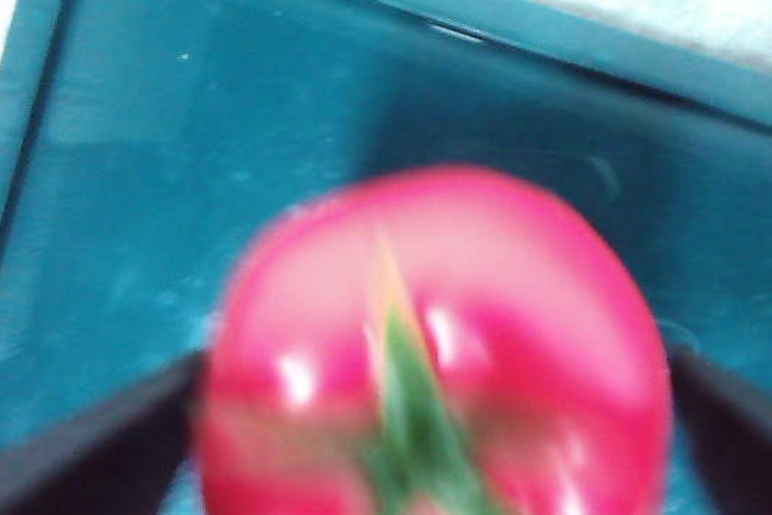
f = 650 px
<question>Which side of the frame should the arm head for if it wants to avoid the tray at <214, 65>: left or right?</question>
<answer>right</answer>
<question>To drag the tray at <214, 65> toward the centre of the photo, which way should it be pulled, left or right?</question>
<answer>right</answer>
